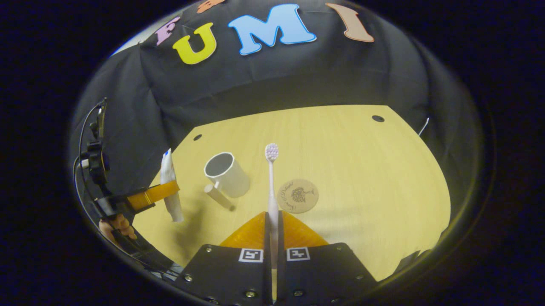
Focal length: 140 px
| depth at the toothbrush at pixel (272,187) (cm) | 16.4 |
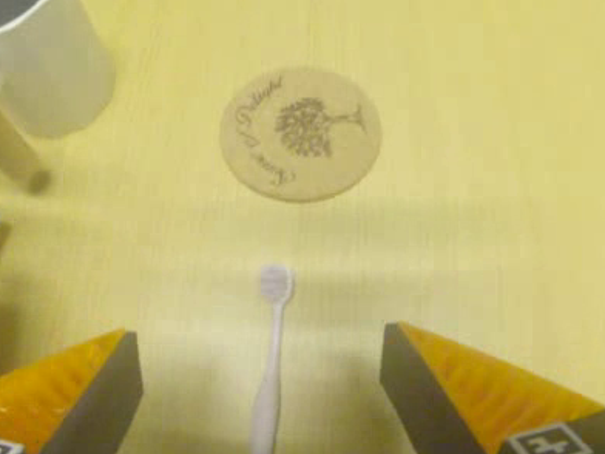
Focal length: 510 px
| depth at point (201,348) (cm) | 22.6 |
